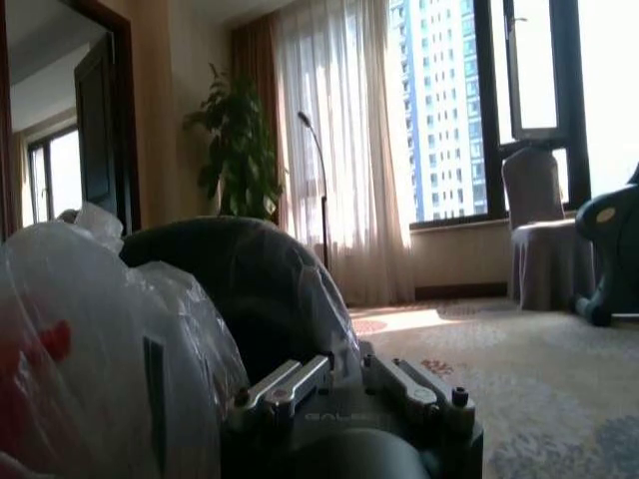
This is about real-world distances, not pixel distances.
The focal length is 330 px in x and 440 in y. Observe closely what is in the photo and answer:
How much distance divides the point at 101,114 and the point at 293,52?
1.865 metres

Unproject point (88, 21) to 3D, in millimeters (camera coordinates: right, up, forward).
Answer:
(-1899, 1360, 2612)

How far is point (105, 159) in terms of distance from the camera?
2871 millimetres

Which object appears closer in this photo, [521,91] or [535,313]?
[535,313]

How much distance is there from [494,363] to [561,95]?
2.163m

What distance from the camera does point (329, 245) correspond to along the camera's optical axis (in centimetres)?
319.1

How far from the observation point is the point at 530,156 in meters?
2.563

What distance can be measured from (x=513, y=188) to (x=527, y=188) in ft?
0.317

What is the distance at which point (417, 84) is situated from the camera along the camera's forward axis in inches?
121.73

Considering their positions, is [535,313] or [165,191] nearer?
[535,313]

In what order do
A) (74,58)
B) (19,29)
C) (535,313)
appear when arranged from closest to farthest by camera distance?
(535,313)
(19,29)
(74,58)

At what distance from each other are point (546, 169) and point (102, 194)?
375.9cm

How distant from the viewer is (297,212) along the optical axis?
3.385 meters

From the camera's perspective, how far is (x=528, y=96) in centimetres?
264.8

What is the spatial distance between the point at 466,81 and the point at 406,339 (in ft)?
6.752

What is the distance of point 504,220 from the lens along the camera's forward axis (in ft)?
8.741

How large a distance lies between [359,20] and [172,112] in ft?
6.028

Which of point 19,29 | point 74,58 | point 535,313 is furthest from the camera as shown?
point 74,58

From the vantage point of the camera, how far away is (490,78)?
111.86 inches

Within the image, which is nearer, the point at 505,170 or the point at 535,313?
the point at 535,313

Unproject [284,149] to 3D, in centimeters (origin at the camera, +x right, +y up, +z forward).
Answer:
(-40.7, 75.9, 341.6)

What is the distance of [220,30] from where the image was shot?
3.327 meters

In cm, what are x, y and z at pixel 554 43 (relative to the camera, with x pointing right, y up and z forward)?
(188.8, 123.4, 262.6)
